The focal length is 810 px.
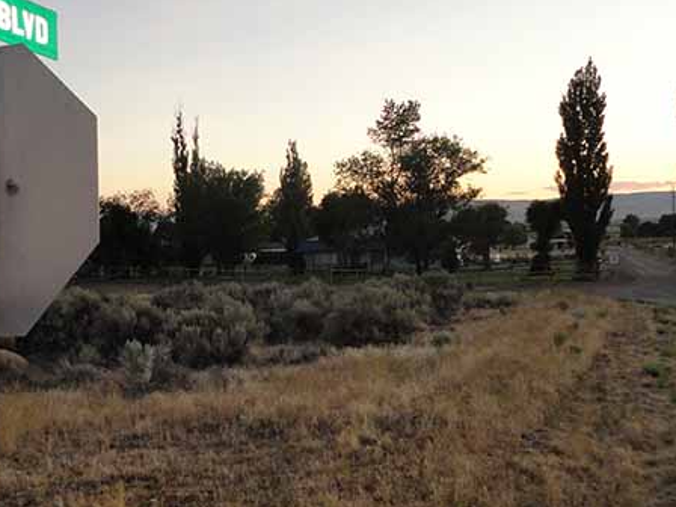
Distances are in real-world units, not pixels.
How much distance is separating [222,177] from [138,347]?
62.1m

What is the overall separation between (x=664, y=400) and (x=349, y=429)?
222 inches

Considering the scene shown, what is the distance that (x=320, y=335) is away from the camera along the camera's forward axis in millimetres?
22696

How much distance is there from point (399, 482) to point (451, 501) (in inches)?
29.9

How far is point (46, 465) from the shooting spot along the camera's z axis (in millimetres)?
8108

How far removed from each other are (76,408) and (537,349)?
9721 mm

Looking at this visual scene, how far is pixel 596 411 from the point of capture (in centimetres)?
1127

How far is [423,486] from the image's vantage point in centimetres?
716

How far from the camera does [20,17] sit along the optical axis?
3.04 m

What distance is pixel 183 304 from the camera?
2648cm

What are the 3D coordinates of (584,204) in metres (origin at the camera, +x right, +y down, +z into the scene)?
(17.23, -3.41, 56.85)

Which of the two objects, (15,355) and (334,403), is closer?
(334,403)

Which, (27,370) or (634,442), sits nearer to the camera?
(634,442)

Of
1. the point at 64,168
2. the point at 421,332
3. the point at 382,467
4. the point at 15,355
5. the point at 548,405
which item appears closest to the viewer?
the point at 64,168

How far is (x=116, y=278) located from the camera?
6473cm

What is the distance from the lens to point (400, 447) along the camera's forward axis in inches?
341

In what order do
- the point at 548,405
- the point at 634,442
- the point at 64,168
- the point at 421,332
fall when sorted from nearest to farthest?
1. the point at 64,168
2. the point at 634,442
3. the point at 548,405
4. the point at 421,332

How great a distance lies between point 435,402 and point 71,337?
11.6 metres

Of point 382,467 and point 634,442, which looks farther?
point 634,442

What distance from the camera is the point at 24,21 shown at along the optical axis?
3.07 m

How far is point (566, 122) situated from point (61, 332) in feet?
151

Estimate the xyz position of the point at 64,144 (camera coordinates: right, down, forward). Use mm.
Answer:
(-921, -367, 2721)

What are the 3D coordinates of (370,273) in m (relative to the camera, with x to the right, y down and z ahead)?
(2.51, 1.61, 63.13)
